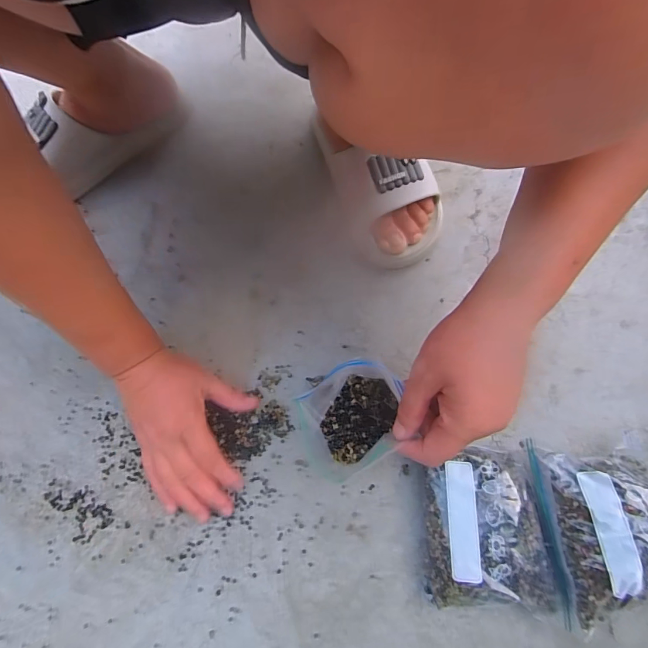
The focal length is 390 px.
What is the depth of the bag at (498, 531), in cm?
36.3
